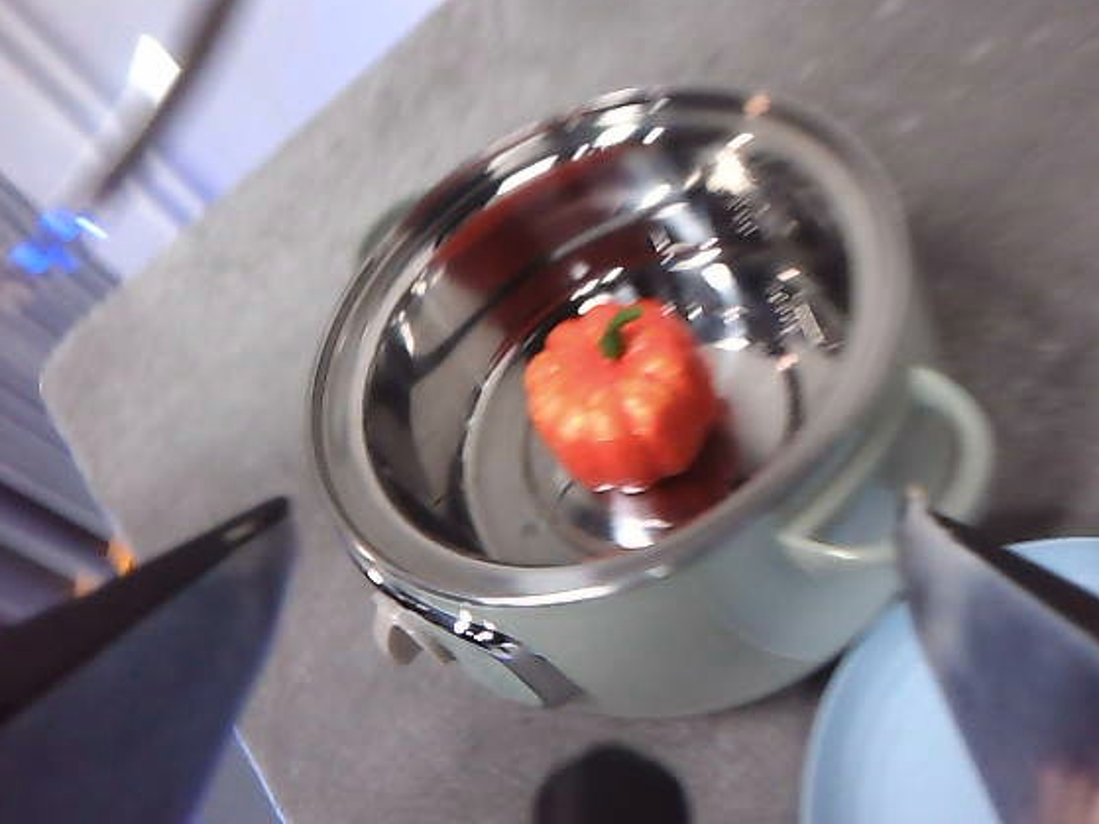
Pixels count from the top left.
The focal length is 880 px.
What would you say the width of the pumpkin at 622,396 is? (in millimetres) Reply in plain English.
The span of the pumpkin at 622,396 from edge to edge is 74 millimetres.

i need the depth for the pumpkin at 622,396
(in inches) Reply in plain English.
The pumpkin at 622,396 sits 13.7 inches from the camera.

